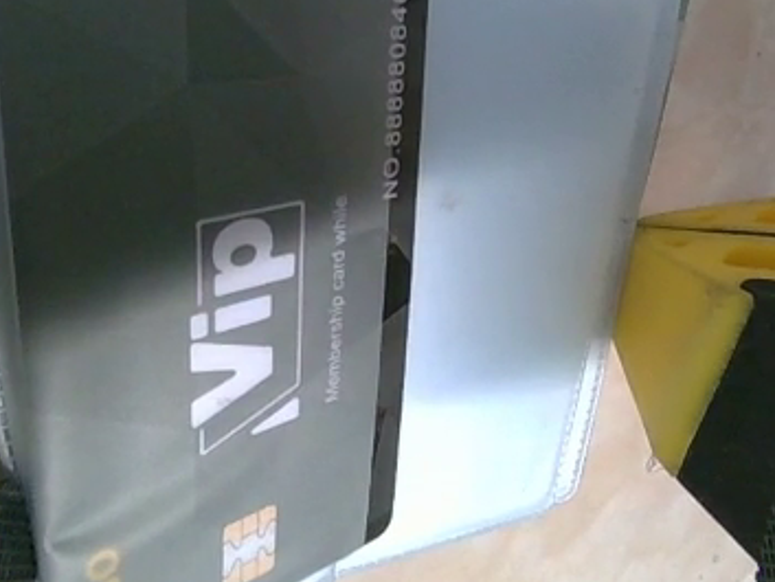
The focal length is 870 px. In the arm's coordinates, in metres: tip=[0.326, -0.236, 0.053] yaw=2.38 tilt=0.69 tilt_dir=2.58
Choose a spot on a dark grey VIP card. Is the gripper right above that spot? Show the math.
Dark grey VIP card: at (211, 343)
Where the gripper would land: (277, 433)
Error right in the image ≈ -0.009 m
Error up in the image ≈ 0.016 m
Image right, in the arm's axes = (cos(yaw), sin(yaw)) = (cos(2.38), sin(2.38)) = (-0.724, 0.690)
Image up, in the arm's axes = (-sin(yaw), cos(yaw)) = (-0.690, -0.724)
Move = error right × image right + error up × image up = -0.009 × (-0.724, 0.690) + 0.016 × (-0.690, -0.724) = (-0.005, -0.018) m
Goal = tip + move = (0.326, -0.236) + (-0.005, -0.018) = (0.321, -0.254) m
Distance to move = √((-0.005)² + (-0.018)²) = 0.019 m
Lined up (within 0.02 m)? 0.019 < 0.02, so yes
